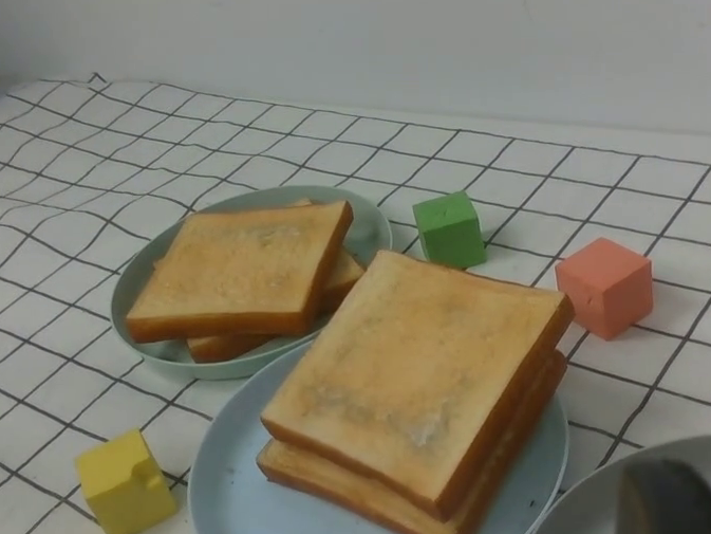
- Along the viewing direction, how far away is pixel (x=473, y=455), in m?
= 0.409
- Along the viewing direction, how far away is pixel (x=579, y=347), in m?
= 0.511
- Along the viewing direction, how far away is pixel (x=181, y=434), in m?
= 0.530
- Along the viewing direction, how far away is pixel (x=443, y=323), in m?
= 0.459
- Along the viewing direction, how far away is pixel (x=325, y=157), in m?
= 0.746
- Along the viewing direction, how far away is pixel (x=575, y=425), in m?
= 0.467
